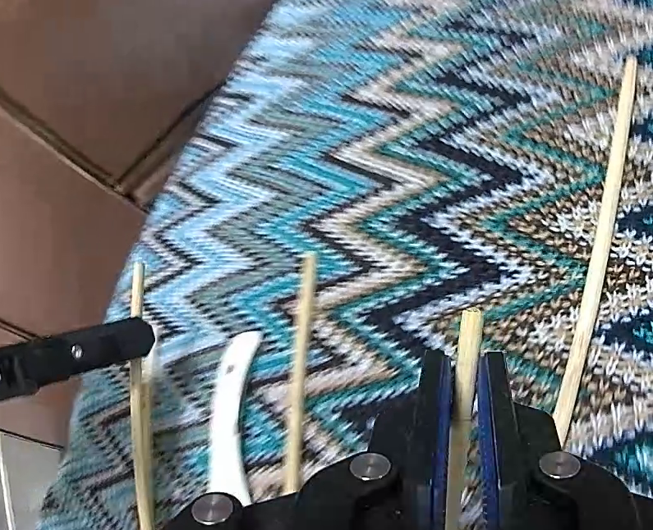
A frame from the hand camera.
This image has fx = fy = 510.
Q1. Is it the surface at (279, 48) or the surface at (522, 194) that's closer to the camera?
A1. The surface at (522, 194)

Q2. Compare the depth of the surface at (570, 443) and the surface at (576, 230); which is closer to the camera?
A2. The surface at (570, 443)

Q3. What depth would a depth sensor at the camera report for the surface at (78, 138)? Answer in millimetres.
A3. 427 millimeters

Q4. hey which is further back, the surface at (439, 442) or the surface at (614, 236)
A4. The surface at (614, 236)

